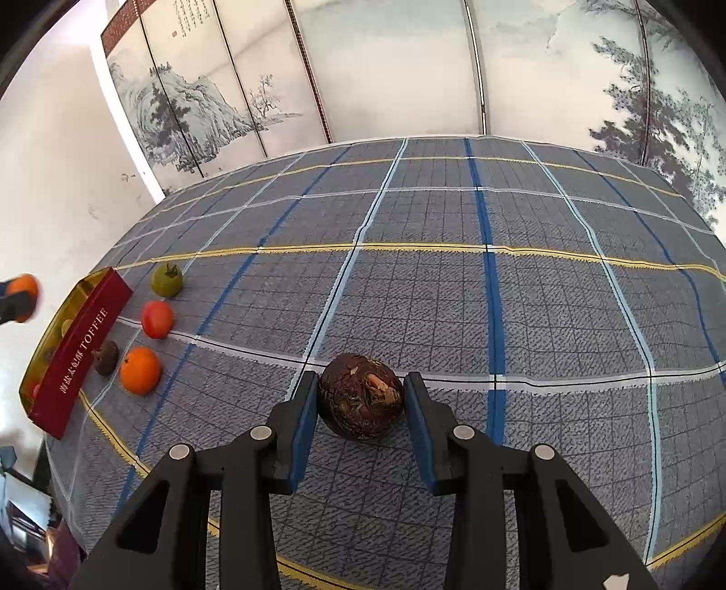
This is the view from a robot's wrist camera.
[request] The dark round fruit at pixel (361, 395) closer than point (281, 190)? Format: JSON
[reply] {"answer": true}
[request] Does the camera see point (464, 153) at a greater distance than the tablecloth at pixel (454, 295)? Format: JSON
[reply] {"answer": true}
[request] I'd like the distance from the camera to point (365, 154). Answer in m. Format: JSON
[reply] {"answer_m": 0.402}
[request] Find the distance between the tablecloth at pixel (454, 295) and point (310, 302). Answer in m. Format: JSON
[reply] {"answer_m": 0.097}
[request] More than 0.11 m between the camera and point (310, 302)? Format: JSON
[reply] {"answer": true}
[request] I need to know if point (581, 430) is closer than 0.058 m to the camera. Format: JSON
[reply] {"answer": false}
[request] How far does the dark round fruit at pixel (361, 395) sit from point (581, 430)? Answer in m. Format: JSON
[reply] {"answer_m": 0.109}
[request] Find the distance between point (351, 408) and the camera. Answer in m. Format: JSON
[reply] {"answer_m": 0.107}
